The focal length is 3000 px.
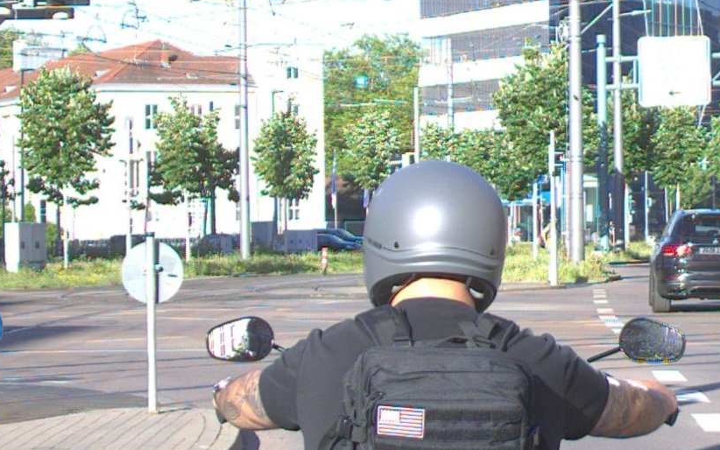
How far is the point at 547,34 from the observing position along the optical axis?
72100 mm

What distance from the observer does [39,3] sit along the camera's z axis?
13.7 metres

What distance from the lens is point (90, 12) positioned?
1397cm

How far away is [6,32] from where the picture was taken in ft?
46.7

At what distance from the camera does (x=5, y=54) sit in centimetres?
1421
